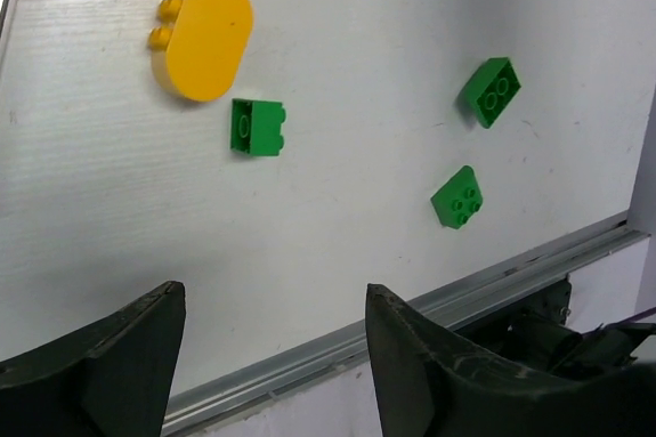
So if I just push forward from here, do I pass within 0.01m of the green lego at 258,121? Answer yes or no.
no

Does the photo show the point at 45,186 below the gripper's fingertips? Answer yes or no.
no

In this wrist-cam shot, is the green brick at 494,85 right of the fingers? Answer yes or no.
yes

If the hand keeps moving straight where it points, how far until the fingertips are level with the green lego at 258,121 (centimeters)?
13.5cm

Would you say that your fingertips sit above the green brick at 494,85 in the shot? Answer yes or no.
no

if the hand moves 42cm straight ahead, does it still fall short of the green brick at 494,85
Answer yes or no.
no

